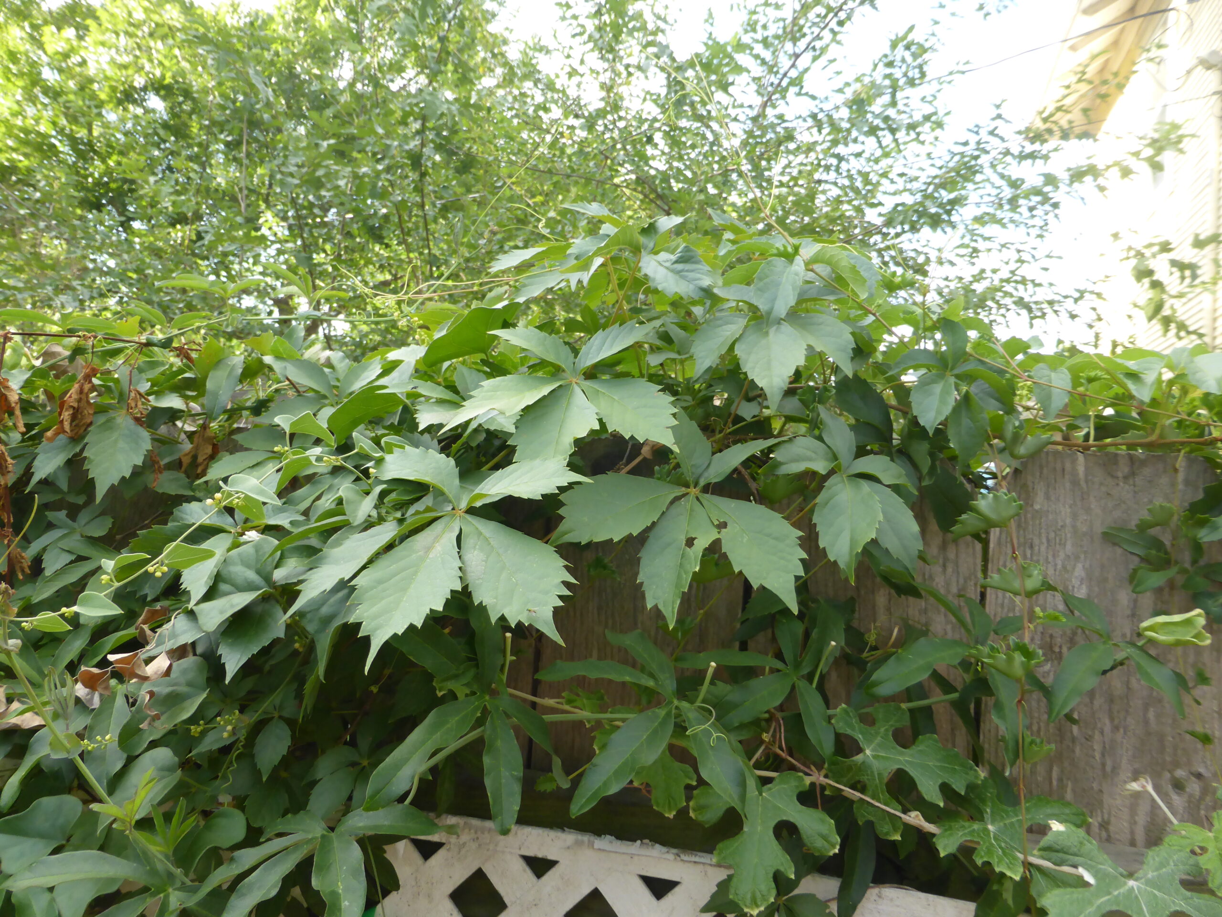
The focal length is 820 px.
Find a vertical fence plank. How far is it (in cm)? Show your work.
Position in the image: (902, 609)
Edges: (902, 699), (919, 504)
Apparent size = √((919 - 902)² + (699 - 504)²) = 196 px
Real size ≈ 19.9 cm
Depth = focal length · real size / apparent size = 820 · 19.9 / 196 = 83.3 cm
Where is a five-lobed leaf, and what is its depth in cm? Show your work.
Position in the image: (893, 760)
Edges: (836, 730), (964, 789)
Apparent size = √((964 - 836)² + (789 - 730)²) = 141 px
Real size ≈ 11.9 cm
Depth = focal length · real size / apparent size = 820 · 11.9 / 141 = 69.2 cm
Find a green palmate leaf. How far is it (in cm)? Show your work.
Position in the image: (1001, 826)
Edges: (934, 840), (1084, 812)
Apparent size = √((1084 - 934)² + (840 - 812)²) = 153 px
Real size ≈ 12.6 cm
Depth = focal length · real size / apparent size = 820 · 12.6 / 153 = 67.5 cm
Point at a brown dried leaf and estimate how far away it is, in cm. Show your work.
Position in the image: (76, 407)
Edges: (53, 442), (94, 366)
Apparent size = √((94 - 53)² + (442 - 366)²) = 86 px
Real size ≈ 9.1 cm
Depth = focal length · real size / apparent size = 820 · 9.1 / 86 = 86.8 cm
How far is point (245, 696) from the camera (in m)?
0.776
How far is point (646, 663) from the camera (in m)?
0.746
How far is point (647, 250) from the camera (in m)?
0.754
